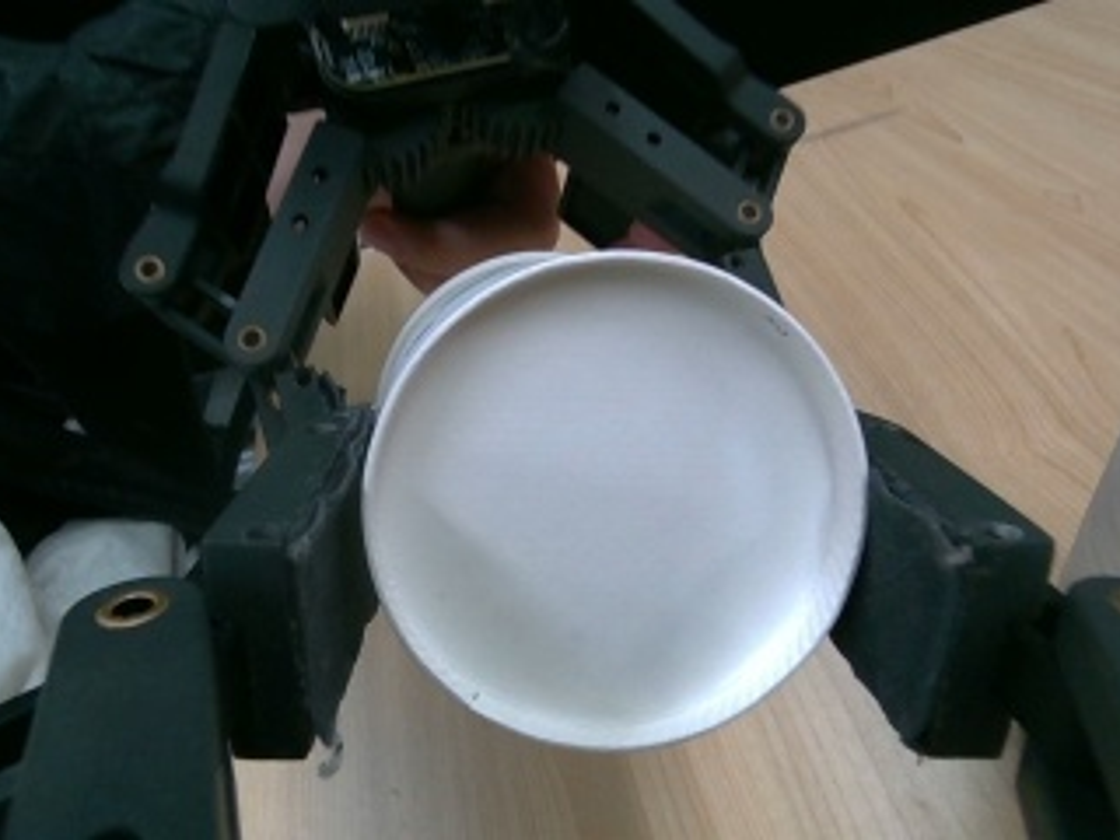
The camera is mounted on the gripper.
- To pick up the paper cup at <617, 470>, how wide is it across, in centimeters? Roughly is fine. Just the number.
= 5
